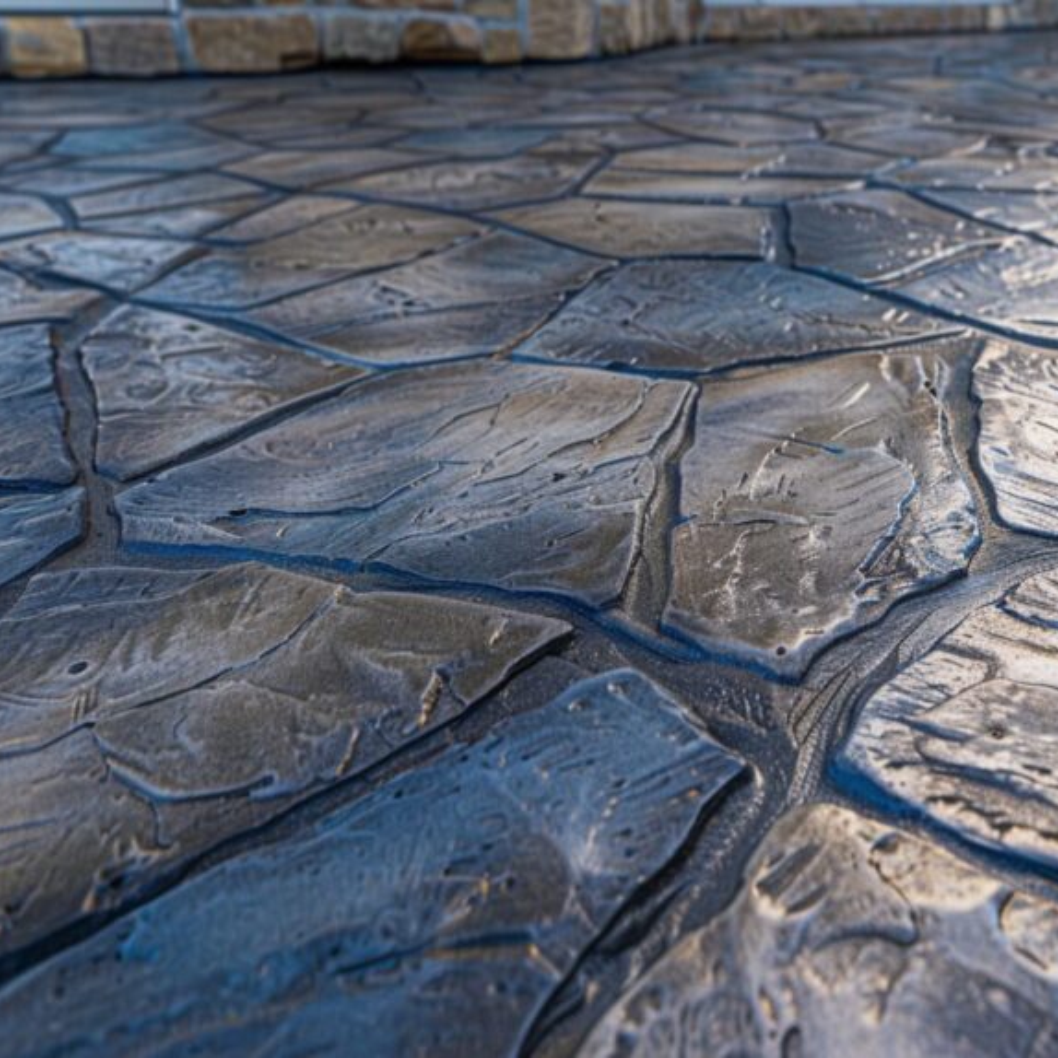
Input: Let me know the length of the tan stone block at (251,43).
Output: ~0.28m
